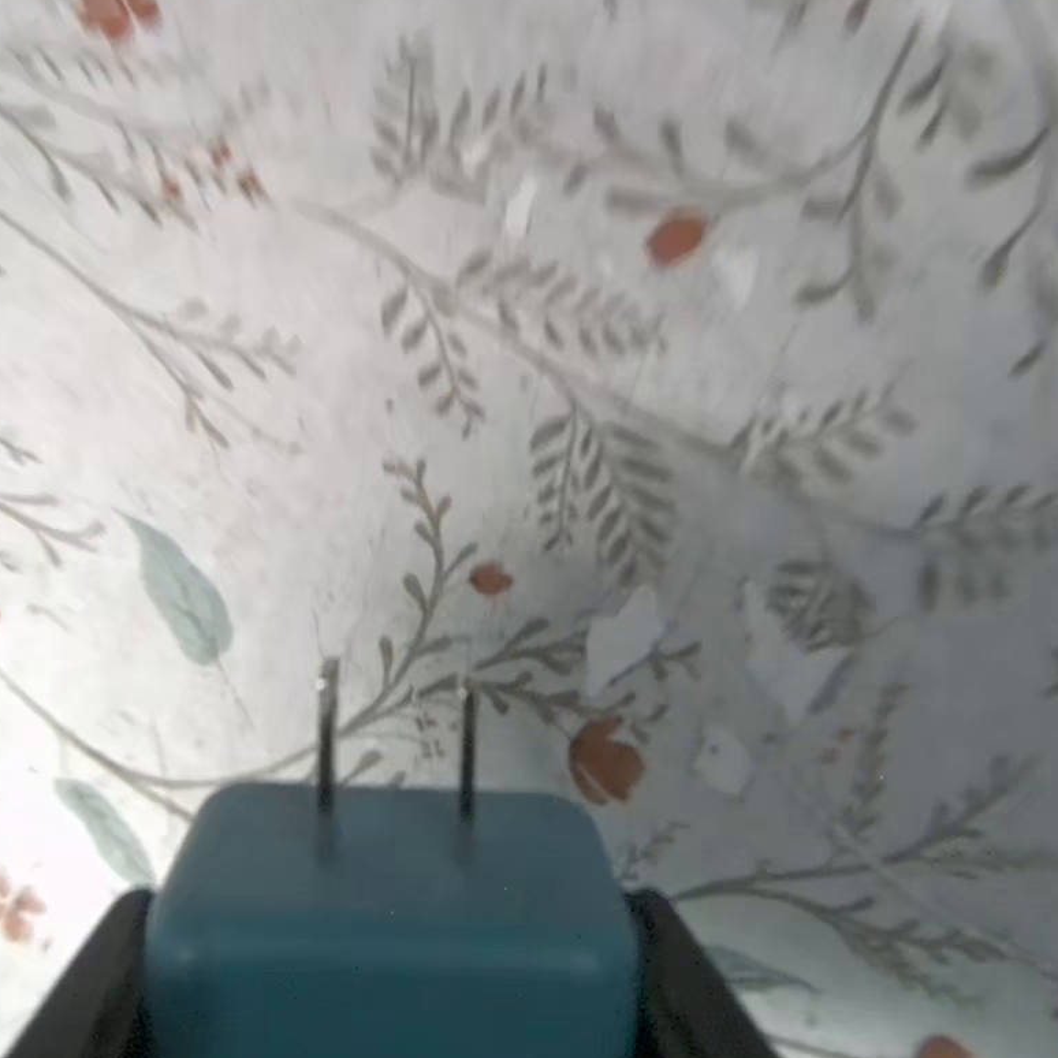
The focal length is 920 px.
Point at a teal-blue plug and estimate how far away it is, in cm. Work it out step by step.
Location: (388, 939)
Edge pixels: (145, 963), (637, 963)
Apparent size = 637 - 145 = 492 px
Physical size ≈ 3.8 cm
Distance from the camera = focal length * physical size / apparent size = 920 * 3.8 / 492 = 7.1 cm
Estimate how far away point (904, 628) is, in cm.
14.8
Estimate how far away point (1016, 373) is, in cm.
14.9
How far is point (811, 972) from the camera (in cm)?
14.7
